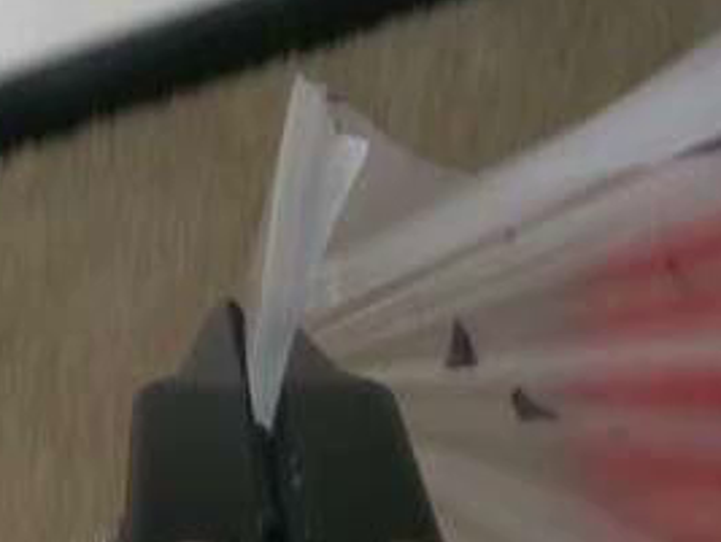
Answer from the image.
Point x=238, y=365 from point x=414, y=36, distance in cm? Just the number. 41.1
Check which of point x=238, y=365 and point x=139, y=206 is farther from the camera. point x=139, y=206
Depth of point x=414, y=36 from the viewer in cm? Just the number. 51.9
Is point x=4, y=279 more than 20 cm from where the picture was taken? yep
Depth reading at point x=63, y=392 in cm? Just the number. 44.5
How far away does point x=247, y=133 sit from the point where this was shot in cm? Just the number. 50.0
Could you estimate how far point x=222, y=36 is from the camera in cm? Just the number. 45.7
